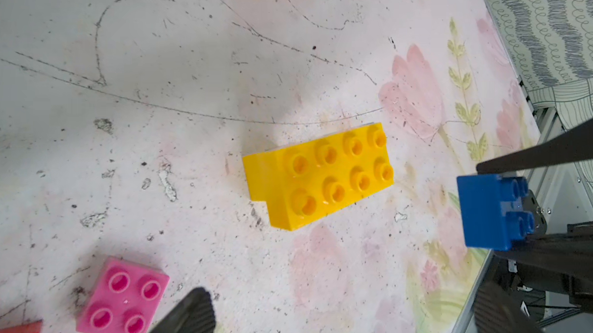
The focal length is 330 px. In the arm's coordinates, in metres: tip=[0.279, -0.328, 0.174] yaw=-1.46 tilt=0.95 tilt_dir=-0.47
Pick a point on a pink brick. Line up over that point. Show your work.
Pink brick: pixel (115, 315)
Spot straight below the gripper: (197, 258)
Offset right in the image ~ -0.042 m
Offset up in the image ~ -0.022 m
Image right, in the arm's axes = (cos(yaw), sin(yaw)) = (cos(-1.46), sin(-1.46)) = (0.111, -0.994)
Image up, in the arm's axes = (-sin(yaw), cos(yaw)) = (0.994, 0.111)
Move = offset right * image right + offset up * image up = -0.042 * (0.111, -0.994) + (-0.022) * (0.994, 0.111) = (-0.027, 0.039) m
Target = tip + move = (0.279, -0.328) + (-0.027, 0.039) = (0.252, -0.289) m
Length of the move = sqrt((-0.027)**2 + 0.039**2) = 0.047 m
Lined up before the move (within 0.02 m)? 0.047 >= 0.02, so no
